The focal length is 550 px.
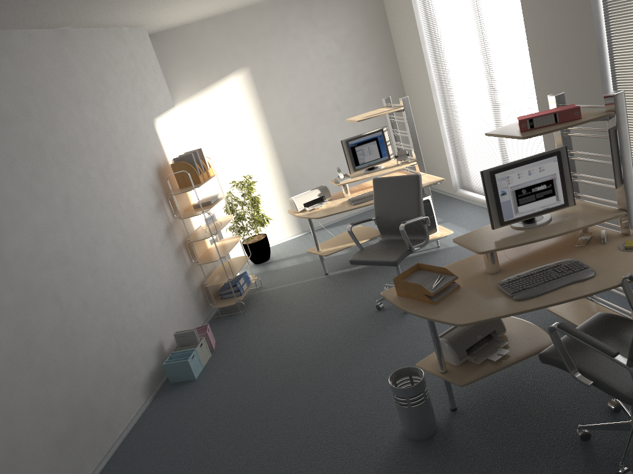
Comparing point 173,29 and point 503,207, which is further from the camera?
point 173,29

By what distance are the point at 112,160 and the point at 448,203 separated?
4129 mm

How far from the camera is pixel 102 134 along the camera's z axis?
4679 millimetres

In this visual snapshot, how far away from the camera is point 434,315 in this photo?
2993 mm

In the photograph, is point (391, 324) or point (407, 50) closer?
point (391, 324)

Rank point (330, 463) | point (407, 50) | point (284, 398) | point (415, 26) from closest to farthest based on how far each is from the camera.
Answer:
point (330, 463) < point (284, 398) < point (415, 26) < point (407, 50)

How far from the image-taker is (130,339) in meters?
4.47

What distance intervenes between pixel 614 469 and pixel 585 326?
684 mm

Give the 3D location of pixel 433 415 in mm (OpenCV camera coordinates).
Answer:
(682, 1039, 3193)

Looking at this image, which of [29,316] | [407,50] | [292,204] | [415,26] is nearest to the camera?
[29,316]

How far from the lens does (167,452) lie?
379 cm

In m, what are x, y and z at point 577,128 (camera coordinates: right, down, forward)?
(1.59, -0.66, 3.33)

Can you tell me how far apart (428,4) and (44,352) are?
5.45 meters

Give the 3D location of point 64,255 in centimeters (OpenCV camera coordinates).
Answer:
(-181, 14, 395)

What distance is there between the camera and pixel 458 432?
124 inches

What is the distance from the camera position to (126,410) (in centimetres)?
424

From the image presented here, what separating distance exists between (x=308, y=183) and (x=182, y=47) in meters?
2.33

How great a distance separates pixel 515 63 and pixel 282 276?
3.29m

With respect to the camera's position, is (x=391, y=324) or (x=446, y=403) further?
(x=391, y=324)

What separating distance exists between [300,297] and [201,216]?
1.47 m

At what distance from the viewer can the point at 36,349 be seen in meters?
3.53

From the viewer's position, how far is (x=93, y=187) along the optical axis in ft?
14.5

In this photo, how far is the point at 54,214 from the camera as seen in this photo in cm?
393
